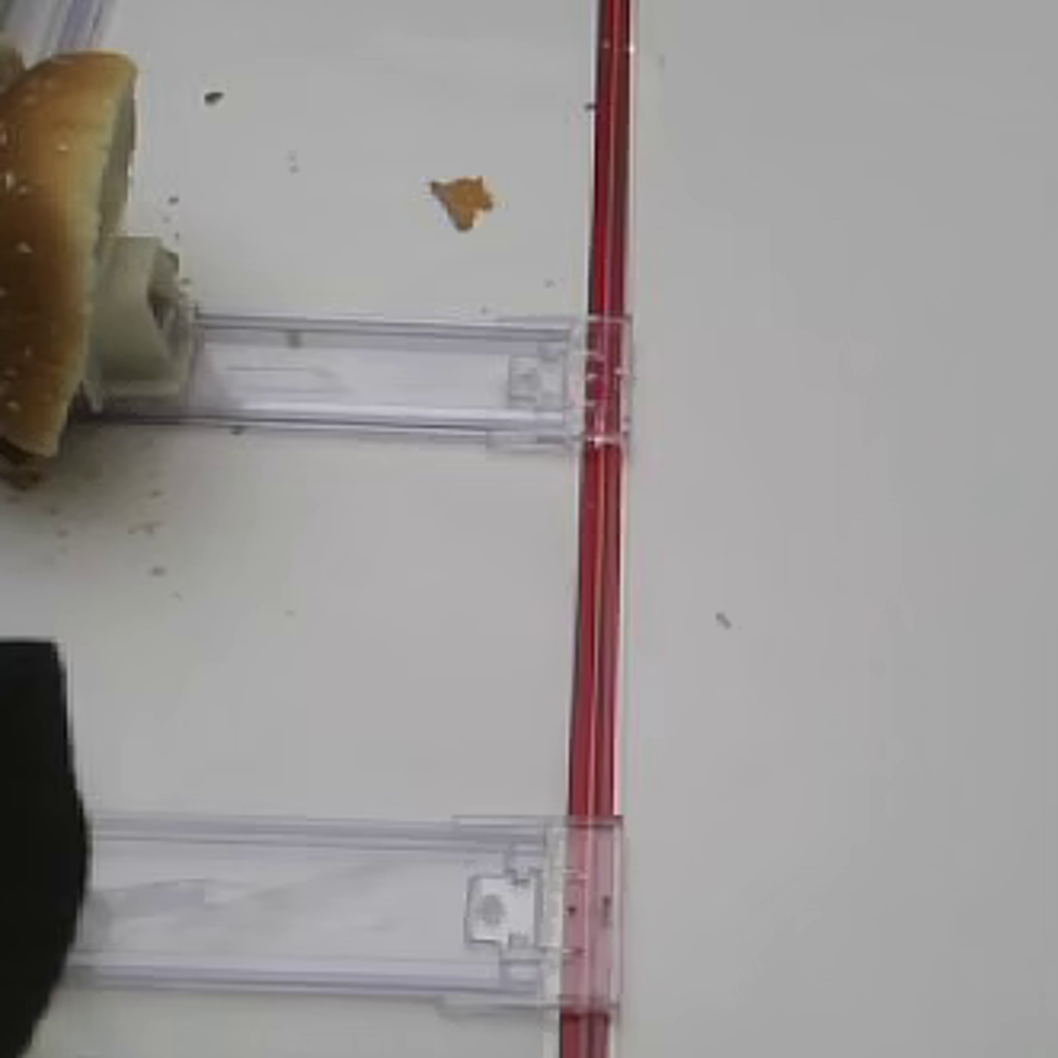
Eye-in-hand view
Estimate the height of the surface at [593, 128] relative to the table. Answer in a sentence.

Its height is 0.0 centimetres.

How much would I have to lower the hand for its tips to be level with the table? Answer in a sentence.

The drop is 22.2 centimetres.

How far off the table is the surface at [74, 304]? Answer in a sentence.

It's 7.4 centimetres up.

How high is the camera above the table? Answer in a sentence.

It's 33.8 centimetres up.

